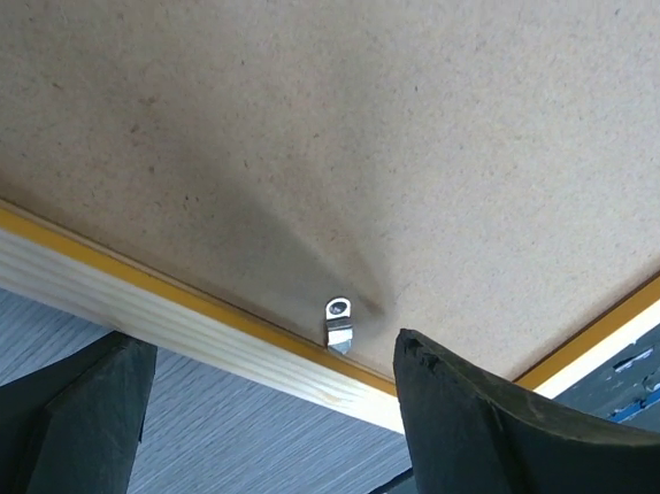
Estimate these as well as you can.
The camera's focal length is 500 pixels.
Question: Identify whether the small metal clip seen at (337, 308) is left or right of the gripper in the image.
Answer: Right

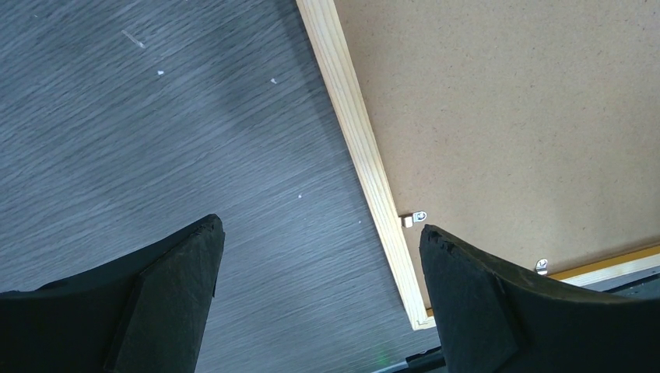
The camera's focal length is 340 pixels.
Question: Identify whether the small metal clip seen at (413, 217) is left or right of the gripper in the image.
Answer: Right

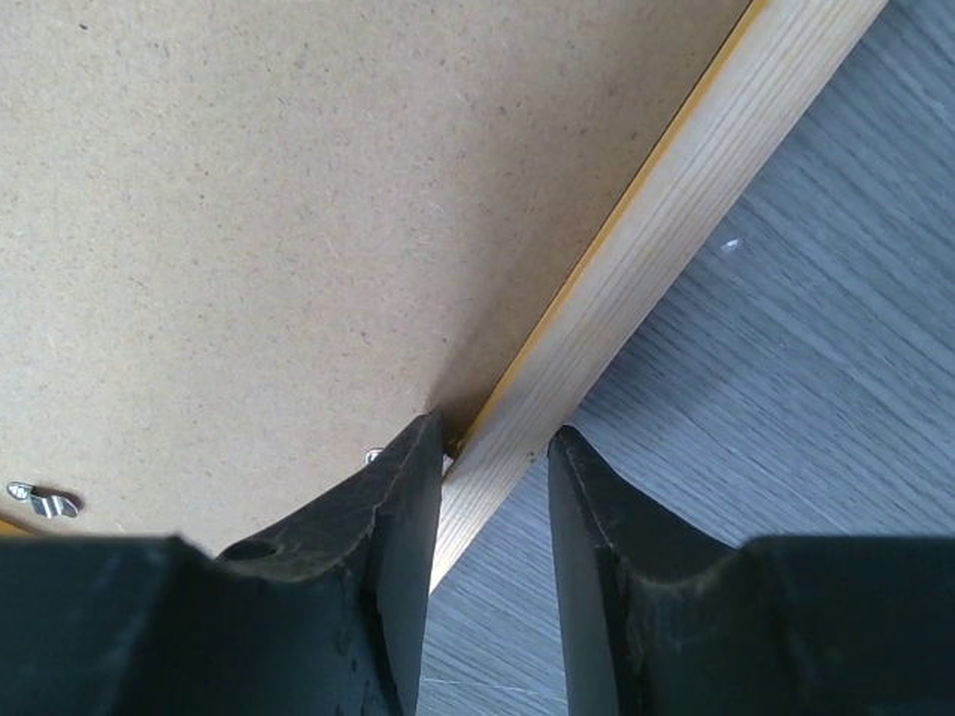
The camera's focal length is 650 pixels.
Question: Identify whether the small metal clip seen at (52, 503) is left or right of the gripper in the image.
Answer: Left

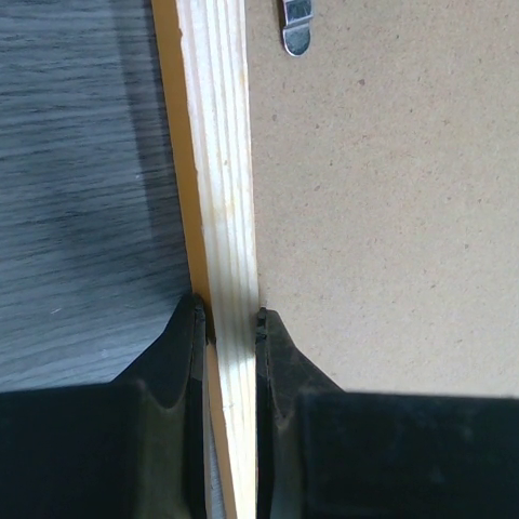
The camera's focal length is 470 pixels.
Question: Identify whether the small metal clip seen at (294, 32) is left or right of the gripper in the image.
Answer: Right

